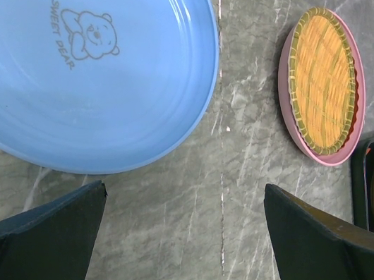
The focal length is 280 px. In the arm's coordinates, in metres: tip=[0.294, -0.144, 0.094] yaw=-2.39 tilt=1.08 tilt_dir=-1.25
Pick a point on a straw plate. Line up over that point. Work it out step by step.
Straw plate: at (322, 80)
Spot straight below the gripper: (123, 182)
Error right in the image ~ 0.263 m
Error up in the image ~ 0.131 m
Image right, in the arm's axes = (cos(yaw), sin(yaw)) = (cos(-2.39), sin(-2.39)) = (-0.731, -0.683)
Image up, in the arm's axes = (-sin(yaw), cos(yaw)) = (0.683, -0.731)
Move = error right * image right + error up * image up = 0.263 * (-0.731, -0.683) + 0.131 * (0.683, -0.731) = (-0.103, -0.275) m
New position = tip + move = (0.294, -0.144) + (-0.103, -0.275) = (0.191, -0.419) m
Length of the move = sqrt((-0.103)**2 + (-0.275)**2) = 0.294 m
Lined up to begin with (within 0.02 m)? 0.294 >= 0.02, so no
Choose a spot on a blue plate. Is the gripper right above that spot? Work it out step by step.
Blue plate: at (90, 77)
Spot straight below the gripper: (123, 182)
Error right in the image ~ -0.029 m
Error up in the image ~ 0.075 m
Image right, in the arm's axes = (cos(yaw), sin(yaw)) = (cos(-2.39), sin(-2.39)) = (-0.731, -0.683)
Image up, in the arm's axes = (-sin(yaw), cos(yaw)) = (0.683, -0.731)
Move = error right * image right + error up * image up = -0.029 * (-0.731, -0.683) + 0.075 * (0.683, -0.731) = (0.072, -0.035) m
New position = tip + move = (0.294, -0.144) + (0.072, -0.035) = (0.366, -0.179) m
Length of the move = sqrt(0.072**2 + (-0.035)**2) = 0.080 m
Lined up (within 0.02 m)? 0.080 >= 0.02, so no
